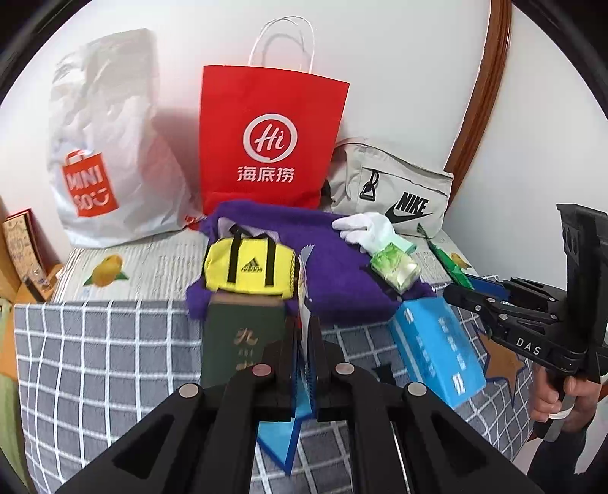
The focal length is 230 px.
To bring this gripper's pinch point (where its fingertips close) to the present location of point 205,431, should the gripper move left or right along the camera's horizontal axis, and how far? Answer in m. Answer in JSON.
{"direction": "left", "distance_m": 0.028}

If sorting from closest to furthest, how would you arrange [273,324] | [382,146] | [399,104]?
[273,324] → [382,146] → [399,104]

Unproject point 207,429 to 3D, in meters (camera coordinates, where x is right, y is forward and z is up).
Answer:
(-0.029, 0.055, -0.051)

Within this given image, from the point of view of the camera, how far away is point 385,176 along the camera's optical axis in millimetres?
428

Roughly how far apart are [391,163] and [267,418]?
485mm

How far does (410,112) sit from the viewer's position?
0.466 metres

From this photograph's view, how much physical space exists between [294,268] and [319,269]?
0.088 m

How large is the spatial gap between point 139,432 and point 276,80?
1.264 ft

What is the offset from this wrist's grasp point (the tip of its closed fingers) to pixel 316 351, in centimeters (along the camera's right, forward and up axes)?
(0.6, -4.8, 0.2)

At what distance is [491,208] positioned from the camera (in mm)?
522

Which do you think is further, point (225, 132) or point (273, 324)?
point (225, 132)

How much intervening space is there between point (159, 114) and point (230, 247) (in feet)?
1.097

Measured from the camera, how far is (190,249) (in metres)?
0.344

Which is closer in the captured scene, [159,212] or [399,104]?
[159,212]

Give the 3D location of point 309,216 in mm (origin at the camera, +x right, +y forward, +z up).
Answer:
(18, 422, 87)

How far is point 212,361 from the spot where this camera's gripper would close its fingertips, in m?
0.101

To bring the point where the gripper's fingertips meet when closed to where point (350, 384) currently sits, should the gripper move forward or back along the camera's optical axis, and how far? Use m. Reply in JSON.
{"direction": "back", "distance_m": 0.066}

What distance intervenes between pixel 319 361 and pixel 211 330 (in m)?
0.155

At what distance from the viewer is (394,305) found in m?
0.297

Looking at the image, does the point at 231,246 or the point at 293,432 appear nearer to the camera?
the point at 293,432

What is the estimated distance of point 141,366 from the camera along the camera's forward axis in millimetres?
199

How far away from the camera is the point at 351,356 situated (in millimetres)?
274

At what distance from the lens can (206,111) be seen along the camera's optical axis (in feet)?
0.897

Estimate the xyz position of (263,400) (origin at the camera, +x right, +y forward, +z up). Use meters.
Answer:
(-0.011, 0.063, -0.042)

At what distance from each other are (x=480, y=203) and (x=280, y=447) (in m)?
0.798

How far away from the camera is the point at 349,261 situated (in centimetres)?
39.3

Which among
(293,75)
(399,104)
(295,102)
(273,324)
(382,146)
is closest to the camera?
(273,324)
